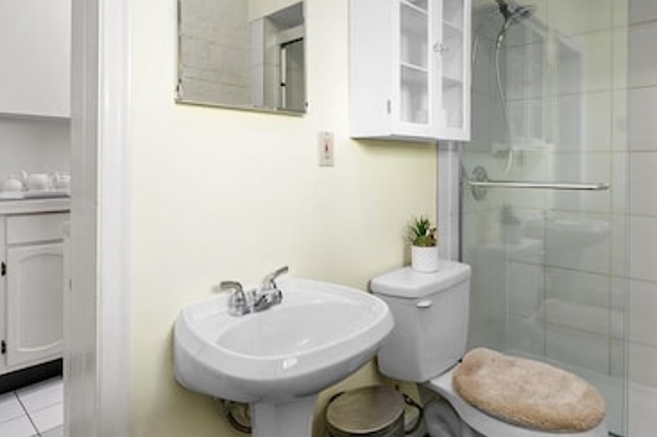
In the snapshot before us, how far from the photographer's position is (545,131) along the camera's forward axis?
5.72 feet

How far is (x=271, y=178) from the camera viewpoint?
1293mm

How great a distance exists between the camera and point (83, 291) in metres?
1.07

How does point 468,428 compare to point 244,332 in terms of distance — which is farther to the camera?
point 468,428

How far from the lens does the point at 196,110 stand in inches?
43.7

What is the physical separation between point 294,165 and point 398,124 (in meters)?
0.38

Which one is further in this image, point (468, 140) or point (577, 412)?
point (468, 140)

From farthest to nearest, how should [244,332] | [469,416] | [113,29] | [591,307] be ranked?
[591,307], [469,416], [244,332], [113,29]

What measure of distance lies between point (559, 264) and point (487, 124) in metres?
0.65

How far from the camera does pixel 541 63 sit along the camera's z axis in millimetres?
1725

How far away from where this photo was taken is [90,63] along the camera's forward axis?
99 cm

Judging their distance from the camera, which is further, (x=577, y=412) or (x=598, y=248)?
(x=598, y=248)

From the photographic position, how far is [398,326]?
5.08 feet

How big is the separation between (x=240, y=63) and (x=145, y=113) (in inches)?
11.7

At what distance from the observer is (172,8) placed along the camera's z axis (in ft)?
3.40

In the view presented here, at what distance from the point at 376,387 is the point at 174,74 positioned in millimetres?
1139

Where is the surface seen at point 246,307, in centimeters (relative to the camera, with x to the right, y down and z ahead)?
(-21, 22, 116)

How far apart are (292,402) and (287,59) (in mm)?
922

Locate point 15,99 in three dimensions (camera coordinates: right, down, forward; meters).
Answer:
(-1.71, -0.67, 2.44)

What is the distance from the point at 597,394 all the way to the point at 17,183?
9.48 feet

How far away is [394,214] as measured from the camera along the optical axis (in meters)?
1.76

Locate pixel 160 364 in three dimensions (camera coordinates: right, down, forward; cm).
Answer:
(-40, 34, 111)

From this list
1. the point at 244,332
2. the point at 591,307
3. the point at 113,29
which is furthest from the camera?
the point at 591,307
